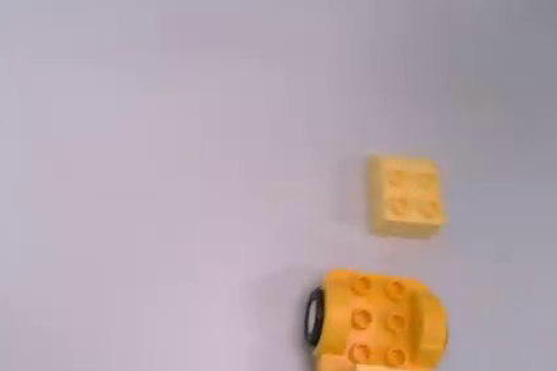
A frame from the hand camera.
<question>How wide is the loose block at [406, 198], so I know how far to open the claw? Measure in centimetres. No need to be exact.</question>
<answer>4 centimetres</answer>
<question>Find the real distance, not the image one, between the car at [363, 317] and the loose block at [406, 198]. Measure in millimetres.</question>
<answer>72 millimetres</answer>
